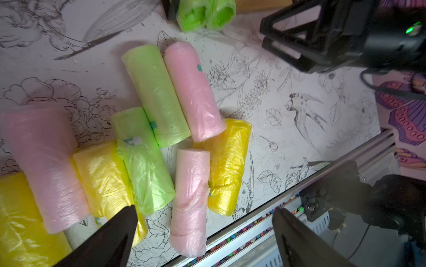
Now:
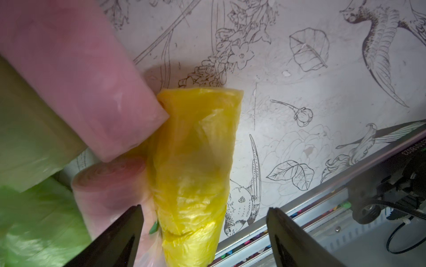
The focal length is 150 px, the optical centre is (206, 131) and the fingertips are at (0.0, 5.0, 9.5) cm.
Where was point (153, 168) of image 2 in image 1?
[215, 150]
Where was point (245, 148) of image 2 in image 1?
[247, 158]
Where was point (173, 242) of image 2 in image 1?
[218, 190]
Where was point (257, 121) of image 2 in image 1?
[253, 144]
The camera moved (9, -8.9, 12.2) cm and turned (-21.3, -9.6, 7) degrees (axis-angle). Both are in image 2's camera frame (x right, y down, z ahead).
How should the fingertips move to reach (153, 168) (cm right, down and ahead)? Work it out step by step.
In image 1: (215, 150)
Lens distortion: small
With the camera's turn undone = (215, 150) rotated by (21.3, 9.6, -7) degrees = (240, 90)
Parallax in x = 240 - 153 = 87 px
Pixels from centre = 240 - 206 = 34 px
Depth = (focal length × move right - pixels from centre × move ahead) / parallax = (150 × 9 - 34 × 12.2) / 87 = (1350 - 414.8) / 87 = 935.2 / 87 = 10.7 cm
Right of the camera = (x - centre x) × depth / focal length = (153 - 206) × 10.7 / 150 = -3.8 cm
Down from the camera = (y - centre y) × depth / focal length = (168 - 131) × 10.7 / 150 = 2.6 cm
From the fingertips = (right, down, depth) - fingertips = (-3.8, 2.6, 10.7) - (0.0, 5.0, 9.5) = (-3.8, -2.4, 1.2) cm
Between the fingers? no
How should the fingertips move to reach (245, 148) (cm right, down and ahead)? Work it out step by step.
In image 1: (247, 158)
Lens distortion: small
With the camera's turn undone = (247, 158) rotated by (21.3, 9.6, -7) degrees = (276, 94)
Parallax in y = 94 - 148 = -54 px
Pixels from centre = 94 - 131 = -37 px
Depth = (focal length × move down - pixels from centre × move ahead) / parallax = (150 × (-8.9) - (-37) × 12.2) / (-54) = (-1335 - (-451.4)) / (-54) = -883.6 / (-54) = 16.4 cm
Right of the camera = (x - centre x) × depth / focal length = (245 - 206) × 16.4 / 150 = 4.3 cm
Down from the camera = (y - centre y) × depth / focal length = (148 - 131) × 16.4 / 150 = 1.9 cm
From the fingertips = (right, down, depth) - fingertips = (4.3, 1.9, 16.4) - (0.0, 5.0, 9.5) = (4.3, -3.1, 6.9) cm
Between the fingers? no
